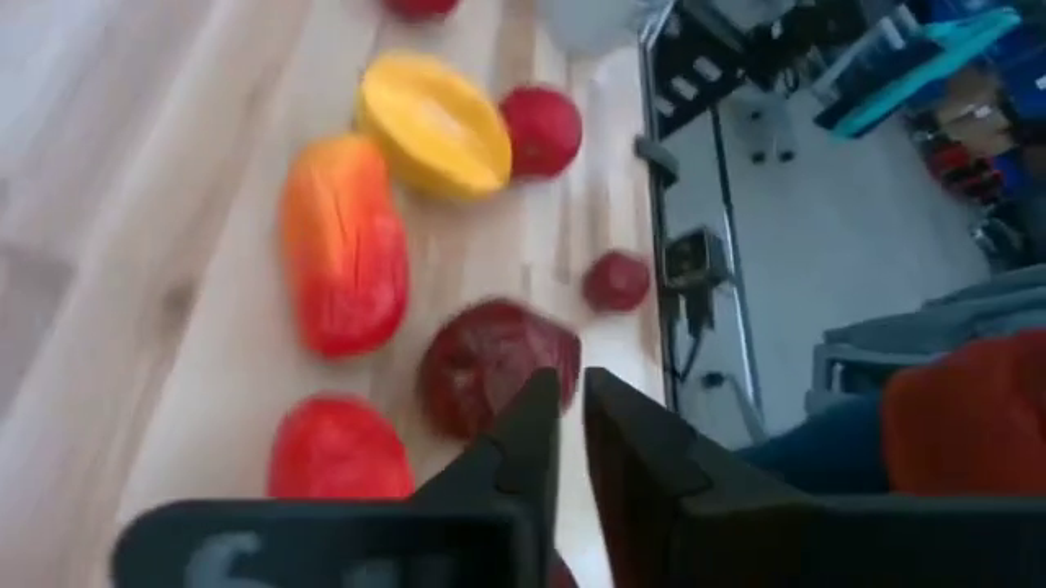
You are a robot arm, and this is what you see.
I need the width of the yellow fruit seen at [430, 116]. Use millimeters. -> About 70 millimeters
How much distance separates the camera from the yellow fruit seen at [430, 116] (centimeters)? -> About 30 centimeters
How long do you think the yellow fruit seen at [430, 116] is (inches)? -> About 4 inches
